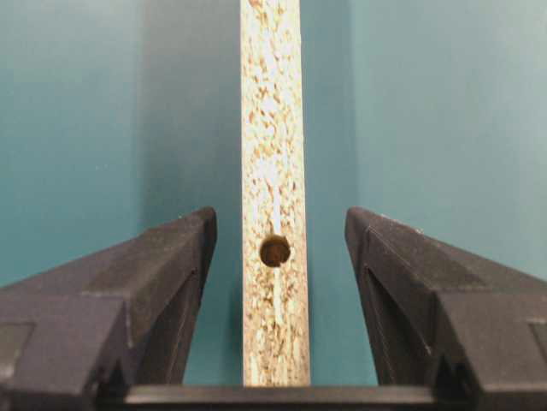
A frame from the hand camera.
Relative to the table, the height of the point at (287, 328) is 5.1 cm.
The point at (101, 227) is 0.0 cm above the table.
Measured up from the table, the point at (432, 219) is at 0.0 cm.
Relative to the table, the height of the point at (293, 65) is 4.9 cm.
